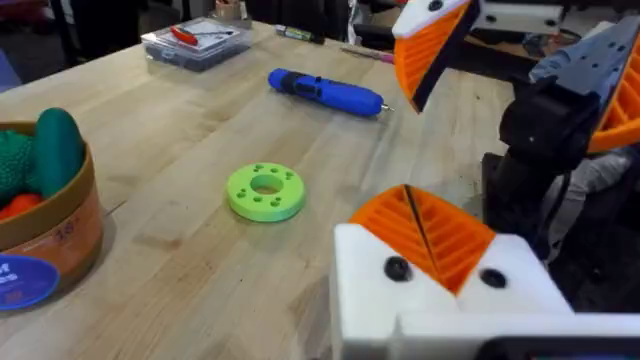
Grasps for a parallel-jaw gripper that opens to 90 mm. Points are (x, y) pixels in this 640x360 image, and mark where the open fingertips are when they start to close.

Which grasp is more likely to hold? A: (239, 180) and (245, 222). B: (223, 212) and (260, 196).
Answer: B

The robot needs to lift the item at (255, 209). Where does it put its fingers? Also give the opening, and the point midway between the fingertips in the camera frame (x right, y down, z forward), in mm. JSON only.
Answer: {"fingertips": [[264, 191], [272, 235]], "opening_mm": 71, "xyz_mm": [-54, 31, 399]}

